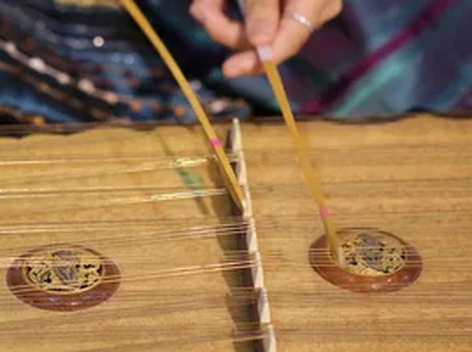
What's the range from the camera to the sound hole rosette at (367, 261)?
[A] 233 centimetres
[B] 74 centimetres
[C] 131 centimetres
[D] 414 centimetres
C

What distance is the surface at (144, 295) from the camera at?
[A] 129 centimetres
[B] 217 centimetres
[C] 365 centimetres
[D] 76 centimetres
A

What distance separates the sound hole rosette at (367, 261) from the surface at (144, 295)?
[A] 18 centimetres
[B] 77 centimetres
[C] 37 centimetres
A

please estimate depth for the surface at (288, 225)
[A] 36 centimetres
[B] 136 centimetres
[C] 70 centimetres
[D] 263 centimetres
B

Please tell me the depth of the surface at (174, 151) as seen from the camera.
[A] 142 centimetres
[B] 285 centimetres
A

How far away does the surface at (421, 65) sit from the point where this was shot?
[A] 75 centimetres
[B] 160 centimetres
B

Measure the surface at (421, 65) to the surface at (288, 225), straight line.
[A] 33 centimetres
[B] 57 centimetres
A

